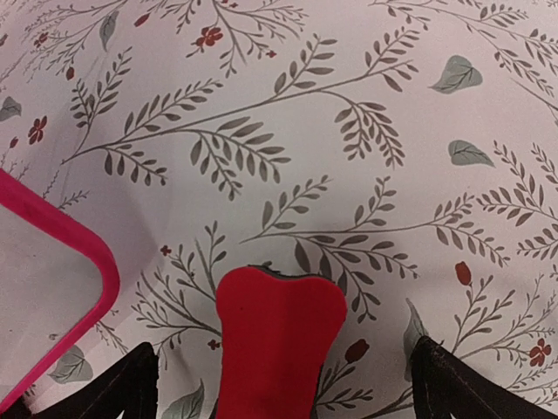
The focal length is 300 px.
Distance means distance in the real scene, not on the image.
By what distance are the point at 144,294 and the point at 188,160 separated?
5.6cm

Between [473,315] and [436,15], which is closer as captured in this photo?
[473,315]

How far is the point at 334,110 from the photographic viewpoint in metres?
0.111

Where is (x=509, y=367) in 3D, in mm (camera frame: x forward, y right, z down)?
(89, 99, 69)

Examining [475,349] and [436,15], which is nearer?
[475,349]

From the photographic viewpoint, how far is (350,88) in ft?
0.368

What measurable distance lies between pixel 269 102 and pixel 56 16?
7.32 inches

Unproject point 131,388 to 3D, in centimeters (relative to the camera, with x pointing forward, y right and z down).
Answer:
(7.4, -4.7, 5.7)

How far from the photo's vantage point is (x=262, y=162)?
0.361ft

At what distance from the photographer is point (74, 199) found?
4.51 inches

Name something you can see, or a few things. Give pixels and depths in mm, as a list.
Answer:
- red eraser (277, 341): 79 mm

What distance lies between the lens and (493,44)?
0.112m

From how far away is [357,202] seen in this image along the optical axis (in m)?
0.105

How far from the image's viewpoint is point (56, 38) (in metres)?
0.135

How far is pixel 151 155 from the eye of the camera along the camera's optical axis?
11.4cm

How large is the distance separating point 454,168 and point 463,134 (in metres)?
0.017

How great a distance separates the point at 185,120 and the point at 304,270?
76 mm
